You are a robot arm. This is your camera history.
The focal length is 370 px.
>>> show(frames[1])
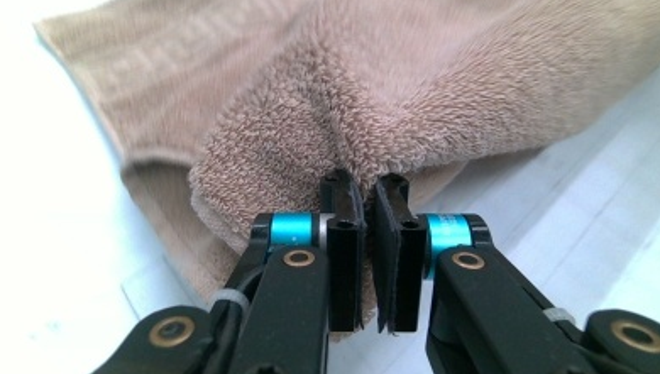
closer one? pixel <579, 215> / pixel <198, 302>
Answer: pixel <198, 302>
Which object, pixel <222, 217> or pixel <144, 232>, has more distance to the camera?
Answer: pixel <144, 232>
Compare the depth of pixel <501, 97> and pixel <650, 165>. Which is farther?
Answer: pixel <650, 165>
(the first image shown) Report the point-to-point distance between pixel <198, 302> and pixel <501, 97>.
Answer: 14.0 centimetres
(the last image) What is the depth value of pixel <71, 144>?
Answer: 19.2 centimetres
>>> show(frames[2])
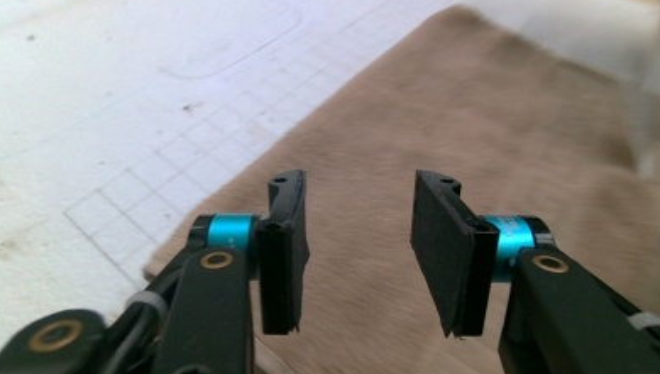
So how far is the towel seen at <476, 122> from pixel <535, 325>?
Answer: 23.0 centimetres
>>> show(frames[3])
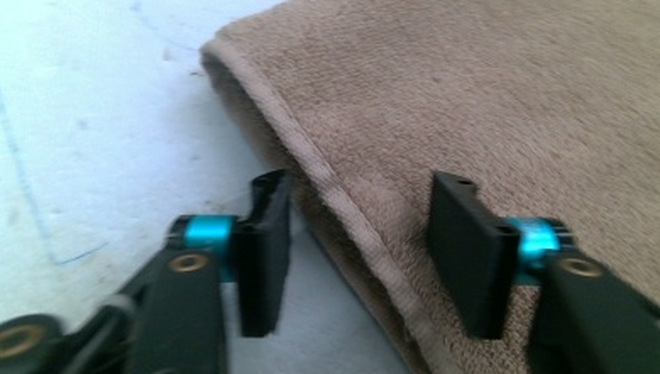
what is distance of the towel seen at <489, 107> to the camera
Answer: 12.5 centimetres
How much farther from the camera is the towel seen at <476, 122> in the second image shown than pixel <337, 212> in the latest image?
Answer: 18.1 centimetres
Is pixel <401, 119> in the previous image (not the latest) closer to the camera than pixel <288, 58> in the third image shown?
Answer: no
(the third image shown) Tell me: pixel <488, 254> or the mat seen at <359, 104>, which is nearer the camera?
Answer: pixel <488, 254>
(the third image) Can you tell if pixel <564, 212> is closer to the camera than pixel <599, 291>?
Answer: no
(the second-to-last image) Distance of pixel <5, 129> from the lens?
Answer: 22.2 centimetres
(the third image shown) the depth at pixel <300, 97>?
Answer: 10.4 centimetres
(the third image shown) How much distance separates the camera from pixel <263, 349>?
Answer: 9.4 centimetres
